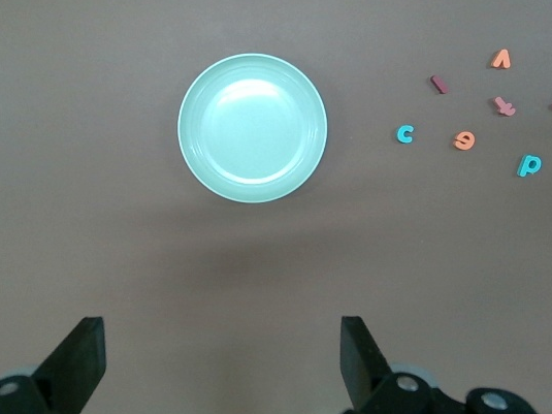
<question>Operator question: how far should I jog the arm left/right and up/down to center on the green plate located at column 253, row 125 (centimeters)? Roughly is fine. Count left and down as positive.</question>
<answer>-2, -9</answer>
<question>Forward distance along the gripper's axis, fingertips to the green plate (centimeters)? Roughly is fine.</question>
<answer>39</answer>
